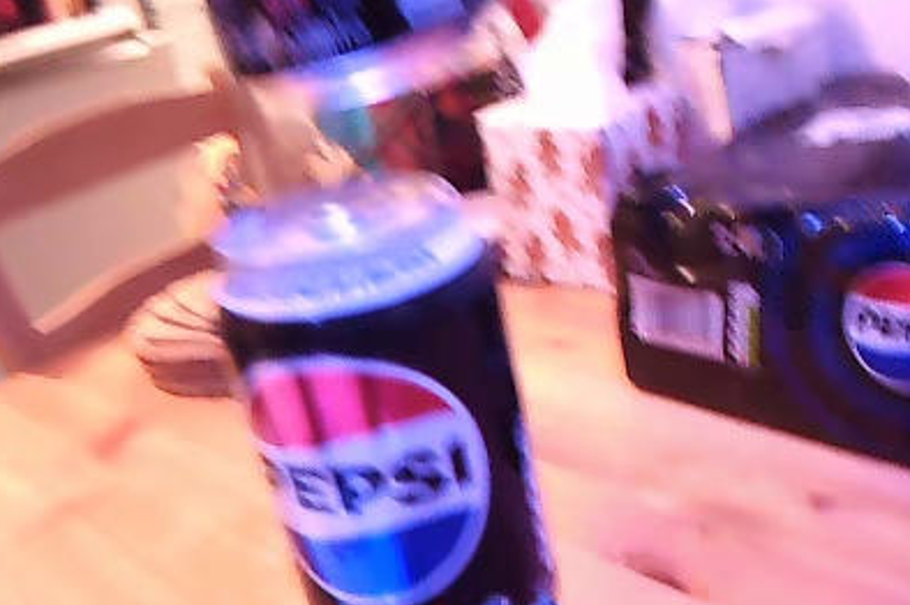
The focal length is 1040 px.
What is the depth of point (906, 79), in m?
0.654
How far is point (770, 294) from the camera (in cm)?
51.4
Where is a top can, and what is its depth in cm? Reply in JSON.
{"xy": [356, 248], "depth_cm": 21.1}
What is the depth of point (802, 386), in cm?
52.1
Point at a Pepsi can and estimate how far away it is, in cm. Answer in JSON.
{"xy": [361, 317], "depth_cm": 20.9}
